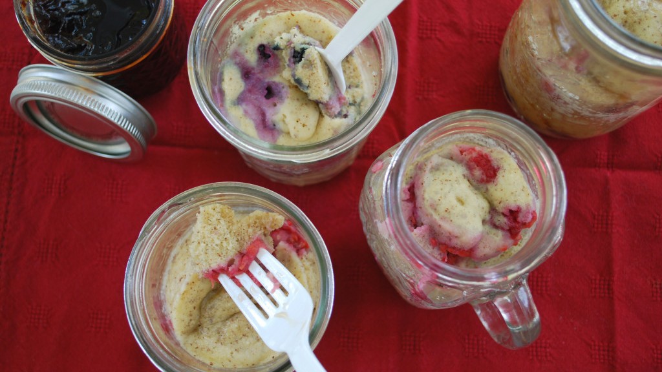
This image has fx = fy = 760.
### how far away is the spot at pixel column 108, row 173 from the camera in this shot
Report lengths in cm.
39.2 centimetres

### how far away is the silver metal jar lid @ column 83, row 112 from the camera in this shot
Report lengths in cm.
36.0 centimetres

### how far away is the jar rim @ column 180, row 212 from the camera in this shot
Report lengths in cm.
34.1 centimetres

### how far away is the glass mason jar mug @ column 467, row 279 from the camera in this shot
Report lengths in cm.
29.7 centimetres

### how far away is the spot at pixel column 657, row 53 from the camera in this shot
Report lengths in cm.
30.2 centimetres

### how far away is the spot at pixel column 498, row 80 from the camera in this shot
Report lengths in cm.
39.9 centimetres

